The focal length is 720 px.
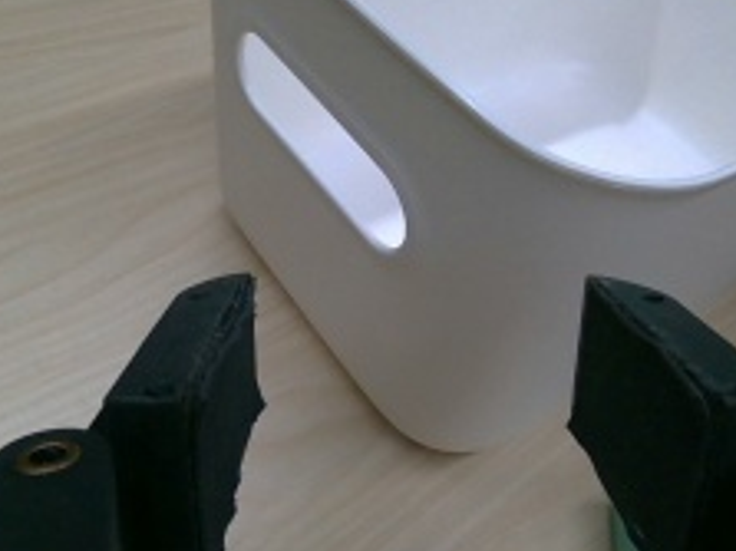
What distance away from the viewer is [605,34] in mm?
388

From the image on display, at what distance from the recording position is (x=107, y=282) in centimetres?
28.0

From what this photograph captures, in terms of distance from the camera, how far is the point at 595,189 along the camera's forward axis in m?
0.137

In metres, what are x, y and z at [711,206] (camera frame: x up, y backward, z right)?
(0.015, -0.154, 0.073)

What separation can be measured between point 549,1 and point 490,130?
0.266 meters

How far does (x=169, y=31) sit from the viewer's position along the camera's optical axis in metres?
0.384

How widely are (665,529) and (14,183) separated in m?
0.297

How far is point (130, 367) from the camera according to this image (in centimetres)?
7.8

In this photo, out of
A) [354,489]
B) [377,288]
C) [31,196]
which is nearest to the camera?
[377,288]

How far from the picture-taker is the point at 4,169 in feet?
1.005

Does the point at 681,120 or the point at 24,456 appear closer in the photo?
the point at 24,456

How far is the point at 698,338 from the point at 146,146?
11.43 inches

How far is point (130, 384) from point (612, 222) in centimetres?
10.4

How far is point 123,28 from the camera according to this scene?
0.380m

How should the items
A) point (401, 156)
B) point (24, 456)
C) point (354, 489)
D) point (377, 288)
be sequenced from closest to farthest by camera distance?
1. point (24, 456)
2. point (401, 156)
3. point (377, 288)
4. point (354, 489)

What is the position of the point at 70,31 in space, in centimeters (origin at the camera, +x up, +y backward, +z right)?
(12.7, -37.2, -15.5)

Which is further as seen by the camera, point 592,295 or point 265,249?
point 265,249

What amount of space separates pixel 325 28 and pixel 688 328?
0.122 metres

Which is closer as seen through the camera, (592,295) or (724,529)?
(724,529)

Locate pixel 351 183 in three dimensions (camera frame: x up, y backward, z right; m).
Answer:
(0.042, -0.327, -0.008)

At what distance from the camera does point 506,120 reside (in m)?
0.375

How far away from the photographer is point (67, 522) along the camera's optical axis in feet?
0.194
